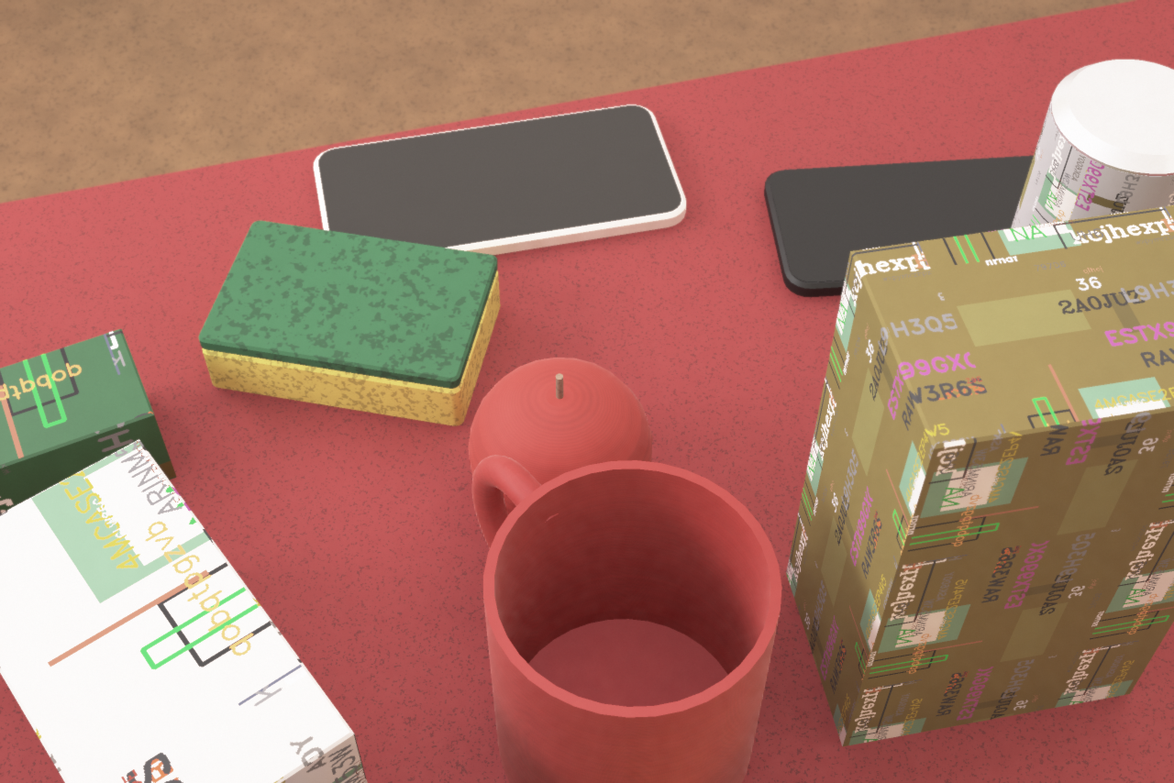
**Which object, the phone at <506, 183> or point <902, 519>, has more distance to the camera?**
The phone at <506, 183>

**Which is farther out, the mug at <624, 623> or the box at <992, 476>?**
The mug

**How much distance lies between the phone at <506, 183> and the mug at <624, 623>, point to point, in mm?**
211 mm

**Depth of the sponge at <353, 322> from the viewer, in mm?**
554 mm

